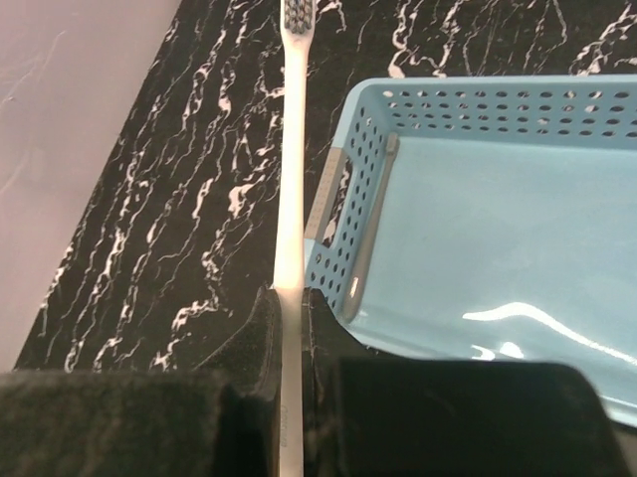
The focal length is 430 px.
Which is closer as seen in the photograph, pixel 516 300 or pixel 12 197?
pixel 516 300

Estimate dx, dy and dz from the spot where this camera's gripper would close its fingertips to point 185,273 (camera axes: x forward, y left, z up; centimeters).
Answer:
(34.4, 14.0, -2.2)

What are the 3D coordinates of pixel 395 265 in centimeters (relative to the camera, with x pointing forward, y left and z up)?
(39.1, -6.9, -2.5)

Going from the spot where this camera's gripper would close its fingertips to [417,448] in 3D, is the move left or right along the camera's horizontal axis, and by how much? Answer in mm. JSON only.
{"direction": "right", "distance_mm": 21}

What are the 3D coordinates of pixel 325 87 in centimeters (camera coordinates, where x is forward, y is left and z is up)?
(48.9, -0.8, 17.0)

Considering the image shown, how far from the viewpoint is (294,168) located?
133 millimetres

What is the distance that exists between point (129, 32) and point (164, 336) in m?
0.47

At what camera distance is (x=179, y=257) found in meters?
0.50

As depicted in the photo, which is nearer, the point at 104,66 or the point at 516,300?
the point at 516,300

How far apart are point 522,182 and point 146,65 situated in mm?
589

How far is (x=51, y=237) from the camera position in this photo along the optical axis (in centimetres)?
61.2

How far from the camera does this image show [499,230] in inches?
14.32

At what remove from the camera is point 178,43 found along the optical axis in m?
0.63

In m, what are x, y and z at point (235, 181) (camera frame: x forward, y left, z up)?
(0.504, 0.098, 0.067)

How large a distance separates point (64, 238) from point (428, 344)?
53.4 cm

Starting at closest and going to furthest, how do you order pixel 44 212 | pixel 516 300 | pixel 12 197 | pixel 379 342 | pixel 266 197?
1. pixel 379 342
2. pixel 516 300
3. pixel 266 197
4. pixel 12 197
5. pixel 44 212

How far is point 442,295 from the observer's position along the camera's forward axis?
1.203ft

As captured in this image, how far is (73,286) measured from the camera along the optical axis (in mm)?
569

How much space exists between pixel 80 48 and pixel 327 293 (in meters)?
0.51

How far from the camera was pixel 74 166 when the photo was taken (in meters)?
0.62

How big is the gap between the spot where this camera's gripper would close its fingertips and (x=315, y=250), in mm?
192

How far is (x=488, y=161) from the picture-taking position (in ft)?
1.26

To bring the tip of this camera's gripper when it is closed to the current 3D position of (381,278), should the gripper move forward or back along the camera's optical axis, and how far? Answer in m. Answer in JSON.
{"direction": "forward", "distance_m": 0.244}

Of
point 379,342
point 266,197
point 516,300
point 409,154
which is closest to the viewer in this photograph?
point 379,342

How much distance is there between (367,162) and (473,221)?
105 mm

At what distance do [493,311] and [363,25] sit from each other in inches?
13.64

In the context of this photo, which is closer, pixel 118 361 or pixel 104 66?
pixel 118 361
